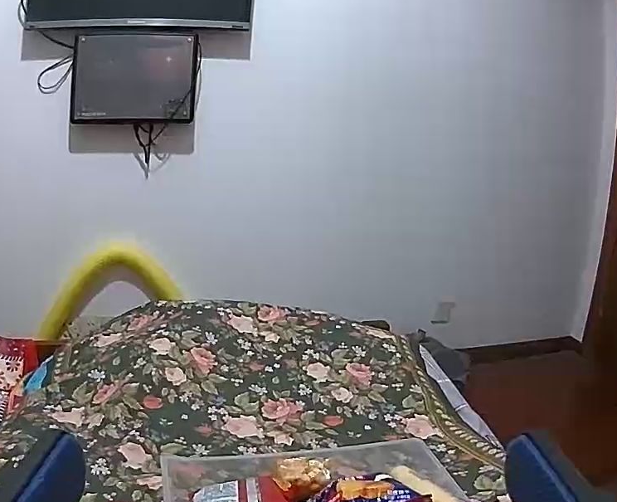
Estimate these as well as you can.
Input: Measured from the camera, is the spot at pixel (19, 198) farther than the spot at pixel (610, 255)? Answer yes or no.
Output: No
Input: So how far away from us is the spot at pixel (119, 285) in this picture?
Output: 1.64m
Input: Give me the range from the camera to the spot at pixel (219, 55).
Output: 1.57m
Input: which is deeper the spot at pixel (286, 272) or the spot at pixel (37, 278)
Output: The spot at pixel (286, 272)
